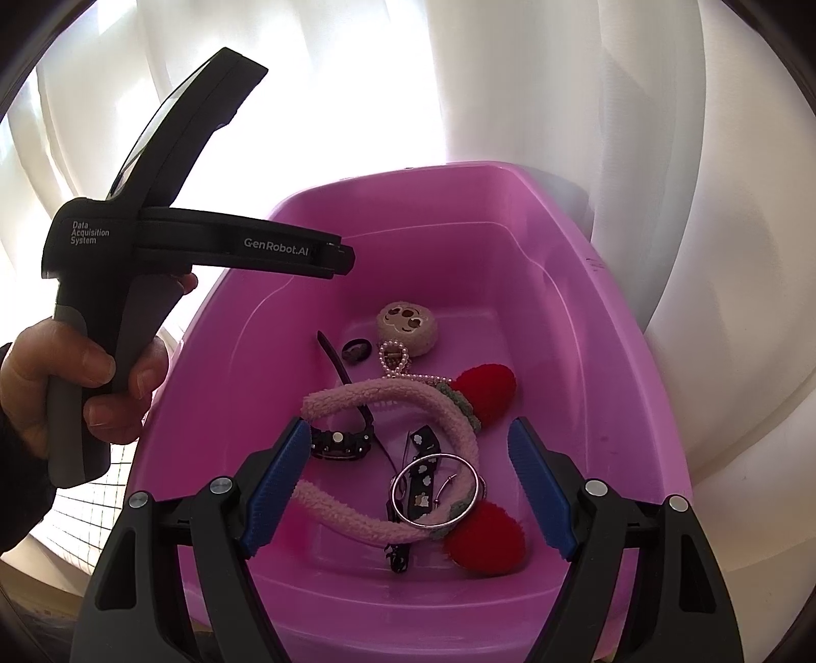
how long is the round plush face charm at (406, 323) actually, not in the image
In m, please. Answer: Estimated 0.074 meters.
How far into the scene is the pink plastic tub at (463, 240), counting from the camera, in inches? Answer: The camera is 12.9 inches from the pink plastic tub at (463, 240).
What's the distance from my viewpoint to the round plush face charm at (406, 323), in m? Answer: Depth: 0.343 meters.
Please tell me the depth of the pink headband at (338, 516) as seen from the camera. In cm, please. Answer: Somewhere near 21.3 centimeters.
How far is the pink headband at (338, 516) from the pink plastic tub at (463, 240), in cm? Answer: About 29.5 centimeters, straight-line.
